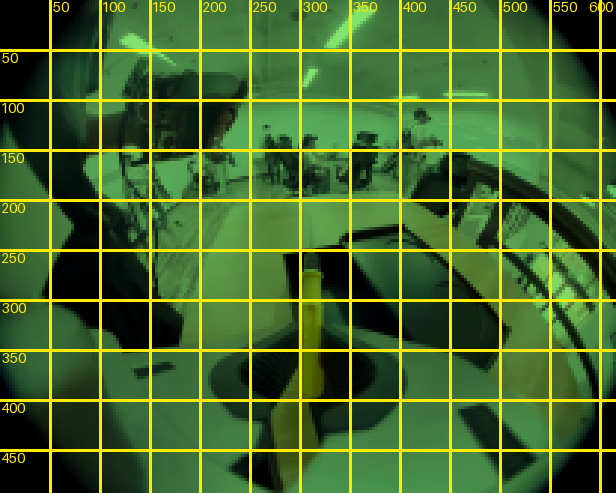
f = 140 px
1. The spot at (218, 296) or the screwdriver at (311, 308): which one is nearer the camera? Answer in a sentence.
Between the spot at (218, 296) and the screwdriver at (311, 308), the lens is nearest to the screwdriver at (311, 308).
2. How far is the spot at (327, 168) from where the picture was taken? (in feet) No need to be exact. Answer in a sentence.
Looking through the camera, the spot at (327, 168) is about 8 feet away.
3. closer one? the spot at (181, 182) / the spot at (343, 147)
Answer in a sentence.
Between the spot at (181, 182) and the spot at (343, 147), the one closer to the camera is the spot at (181, 182).
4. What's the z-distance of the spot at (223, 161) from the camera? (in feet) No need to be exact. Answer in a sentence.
Along the camera's viewing axis, the spot at (223, 161) is 11 feet out.
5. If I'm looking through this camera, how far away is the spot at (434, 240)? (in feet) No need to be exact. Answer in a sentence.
From the lens, the spot at (434, 240) is about 1 foot away.
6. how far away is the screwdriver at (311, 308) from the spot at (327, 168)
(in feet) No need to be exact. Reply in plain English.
Straight-line distance, the spot at (327, 168) to the screwdriver at (311, 308): 10 feet.
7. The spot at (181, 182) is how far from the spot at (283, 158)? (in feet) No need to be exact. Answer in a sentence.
The real-world distance between the spot at (283, 158) and the spot at (181, 182) is approximately 12 feet.
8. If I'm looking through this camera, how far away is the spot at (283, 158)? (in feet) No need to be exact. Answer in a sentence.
From where the picture was taken, the spot at (283, 158) is about 7 feet away.
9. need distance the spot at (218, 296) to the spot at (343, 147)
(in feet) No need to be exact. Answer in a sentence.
The segment joining the spot at (218, 296) and the spot at (343, 147) has a length of 19 feet.
